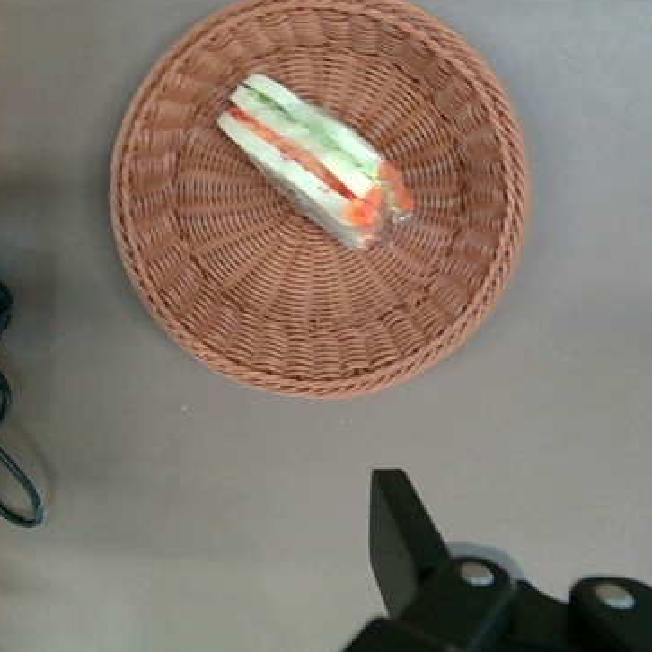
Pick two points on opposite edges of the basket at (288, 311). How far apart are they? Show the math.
Actual span ~ 29.2 cm
Edge pixels: (112, 191), (527, 191)
Span in pixels = 527 - 112 = 415 px
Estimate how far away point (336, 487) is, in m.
0.599
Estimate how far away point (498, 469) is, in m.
0.584
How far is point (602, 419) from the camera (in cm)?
56.8
